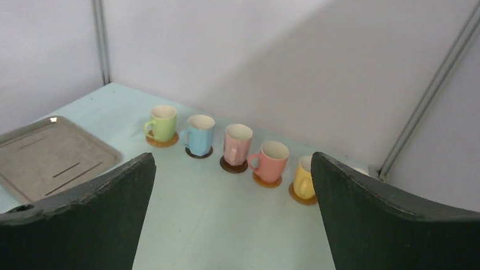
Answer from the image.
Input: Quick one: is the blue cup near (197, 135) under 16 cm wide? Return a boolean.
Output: true
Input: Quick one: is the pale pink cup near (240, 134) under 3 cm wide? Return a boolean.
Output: false
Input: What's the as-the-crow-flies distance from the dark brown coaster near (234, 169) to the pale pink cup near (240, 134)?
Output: 11.1 cm
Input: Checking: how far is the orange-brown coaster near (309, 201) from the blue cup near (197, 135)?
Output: 37.5 cm
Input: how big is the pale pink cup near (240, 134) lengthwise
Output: 12.8 cm
